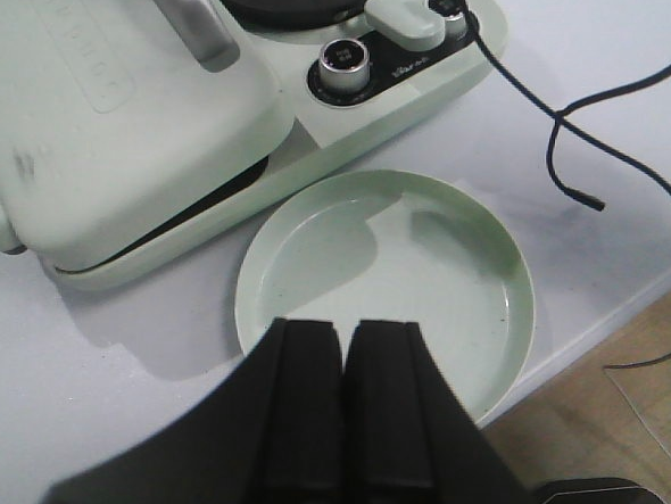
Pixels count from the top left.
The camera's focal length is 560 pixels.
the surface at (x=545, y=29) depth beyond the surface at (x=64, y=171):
0.172 m
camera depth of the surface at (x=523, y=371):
0.340 m
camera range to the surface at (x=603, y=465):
1.022 m
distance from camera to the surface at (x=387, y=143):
0.422 m
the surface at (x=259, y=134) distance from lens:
0.306 m
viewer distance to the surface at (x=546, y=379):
0.339 m
